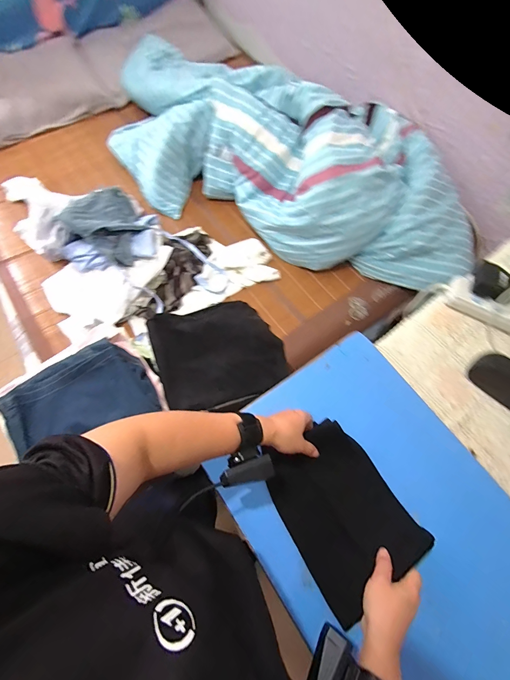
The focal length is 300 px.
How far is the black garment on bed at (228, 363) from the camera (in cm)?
74.8
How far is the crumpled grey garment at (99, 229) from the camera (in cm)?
101.2
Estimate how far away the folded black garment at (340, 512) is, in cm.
47.0
